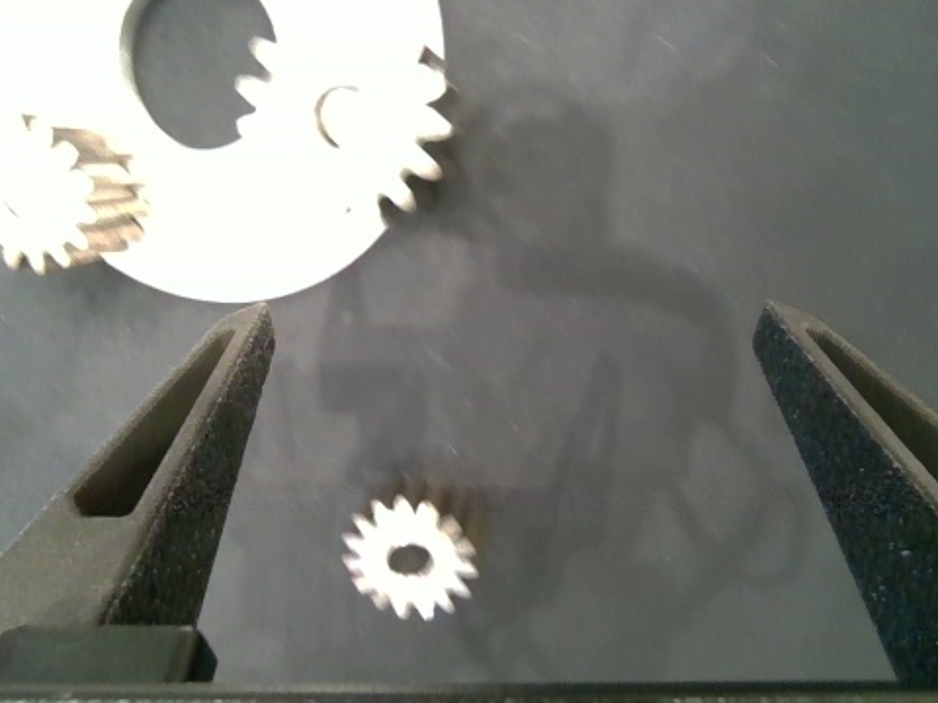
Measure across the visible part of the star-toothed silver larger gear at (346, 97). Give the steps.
Physical size ≈ 3.5 cm
Endpoints: (326, 178), (358, 51)
Apparent size = √((358 - 326)² + (178 - 51)²) = 131 px
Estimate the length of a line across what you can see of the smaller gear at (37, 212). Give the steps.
Physical size ≈ 3.8 cm
Endpoints: (27, 262), (57, 126)
Apparent size = √((57 - 27)² + (262 - 126)²) = 139 px
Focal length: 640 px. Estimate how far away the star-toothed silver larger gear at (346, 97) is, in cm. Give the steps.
Distance = focal length × physical size / apparent size = 640 × 3.5 / 131 = 17.1 cm
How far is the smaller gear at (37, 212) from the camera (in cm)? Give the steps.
Distance = focal length × physical size / apparent size = 640 × 3.8 / 139 = 17.5 cm
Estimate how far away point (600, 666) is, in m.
0.232
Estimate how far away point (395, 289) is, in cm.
20.0
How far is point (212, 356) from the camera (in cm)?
10.6
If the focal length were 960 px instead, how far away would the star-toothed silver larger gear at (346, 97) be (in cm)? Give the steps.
Distance = focal length × physical size / apparent size = 960 × 3.5 / 131 = 25.6 cm
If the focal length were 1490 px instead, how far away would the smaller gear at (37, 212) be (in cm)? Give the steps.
Distance = focal length × physical size / apparent size = 1490 × 3.8 / 139 = 40.7 cm
